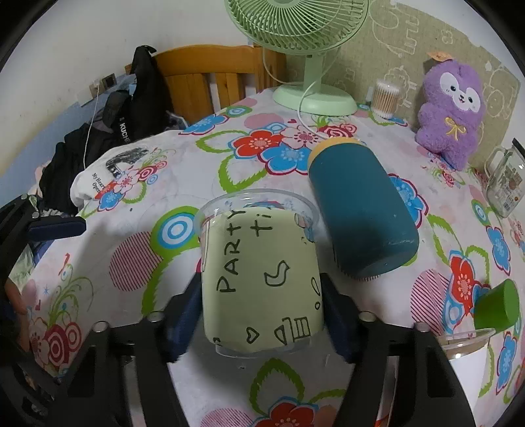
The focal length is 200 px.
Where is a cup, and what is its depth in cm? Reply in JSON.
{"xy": [261, 283], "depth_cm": 7.9}
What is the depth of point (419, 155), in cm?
24.2
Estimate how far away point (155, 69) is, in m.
0.54
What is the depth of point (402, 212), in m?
0.11
